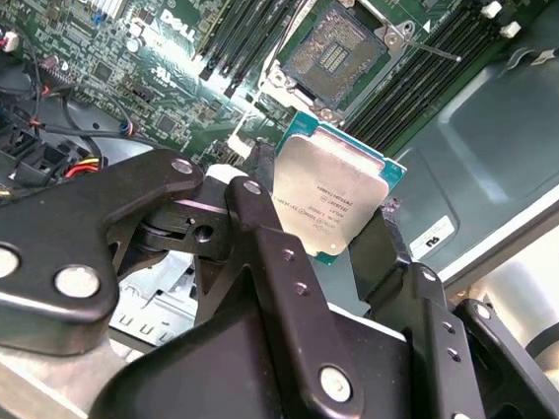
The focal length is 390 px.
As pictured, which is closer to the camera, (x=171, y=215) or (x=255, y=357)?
(x=255, y=357)

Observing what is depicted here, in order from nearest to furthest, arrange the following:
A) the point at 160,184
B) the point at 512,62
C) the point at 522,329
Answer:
the point at 160,184, the point at 512,62, the point at 522,329

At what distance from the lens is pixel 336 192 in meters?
0.146

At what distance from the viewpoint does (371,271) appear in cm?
13.5

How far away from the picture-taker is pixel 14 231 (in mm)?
63

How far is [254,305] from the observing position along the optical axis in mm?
78

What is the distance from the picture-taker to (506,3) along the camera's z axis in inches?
10.05

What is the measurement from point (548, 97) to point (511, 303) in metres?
0.223

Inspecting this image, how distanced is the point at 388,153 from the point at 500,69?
98 millimetres

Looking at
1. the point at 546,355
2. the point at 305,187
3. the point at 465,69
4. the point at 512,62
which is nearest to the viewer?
the point at 305,187

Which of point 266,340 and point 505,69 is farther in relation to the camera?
point 505,69

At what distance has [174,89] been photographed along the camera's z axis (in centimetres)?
30.3

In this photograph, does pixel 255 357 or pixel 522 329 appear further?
pixel 522 329

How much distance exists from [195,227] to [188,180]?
1.2 centimetres

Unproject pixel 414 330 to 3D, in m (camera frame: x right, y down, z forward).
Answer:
(0.033, 0.029, 0.092)

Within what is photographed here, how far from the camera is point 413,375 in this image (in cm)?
8.0

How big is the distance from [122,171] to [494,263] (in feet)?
0.581

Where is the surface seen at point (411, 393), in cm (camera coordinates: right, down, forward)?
(2.6, 3.7, 7.6)

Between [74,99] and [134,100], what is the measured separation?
0.061 m

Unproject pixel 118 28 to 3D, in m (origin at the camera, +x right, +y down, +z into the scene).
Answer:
(-0.114, -0.129, 0.280)

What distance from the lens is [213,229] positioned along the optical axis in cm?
10.7

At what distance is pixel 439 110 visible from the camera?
302 mm

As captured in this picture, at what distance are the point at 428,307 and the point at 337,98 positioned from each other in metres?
0.228
